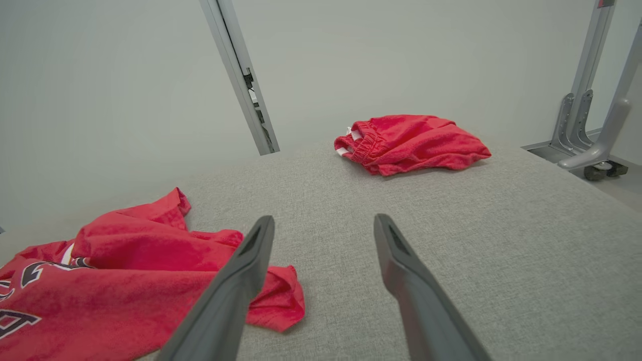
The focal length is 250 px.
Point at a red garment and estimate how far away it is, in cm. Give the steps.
Location: (407, 143)
Edge pixels: (338, 149), (477, 138)
Size in the image = √((477 − 338)² + (149 − 138)²) = 139 px
Real size ≈ 18.3 cm
Depth = focal length × real size / size in the image = 250 × 18.3 / 139 = 32.9 cm
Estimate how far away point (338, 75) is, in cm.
71.0
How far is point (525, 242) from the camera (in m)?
0.201
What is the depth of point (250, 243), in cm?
9.0
